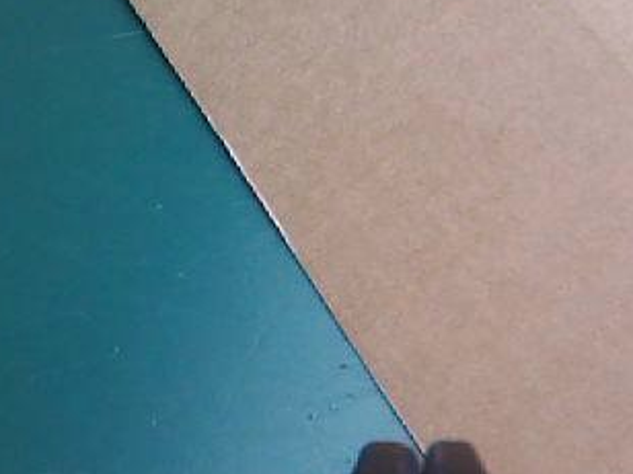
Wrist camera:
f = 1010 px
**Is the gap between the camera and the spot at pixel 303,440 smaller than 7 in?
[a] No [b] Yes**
[a]

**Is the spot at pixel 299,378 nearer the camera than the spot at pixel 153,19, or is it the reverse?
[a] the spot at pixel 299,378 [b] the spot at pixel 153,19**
[a]

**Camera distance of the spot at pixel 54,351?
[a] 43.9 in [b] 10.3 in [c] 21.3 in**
[b]

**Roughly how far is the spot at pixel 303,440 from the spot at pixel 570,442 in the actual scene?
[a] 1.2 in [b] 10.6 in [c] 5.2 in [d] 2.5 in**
[d]

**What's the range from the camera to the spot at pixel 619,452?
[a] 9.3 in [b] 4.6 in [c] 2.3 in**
[a]

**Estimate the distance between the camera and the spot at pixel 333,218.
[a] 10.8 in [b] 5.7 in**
[a]

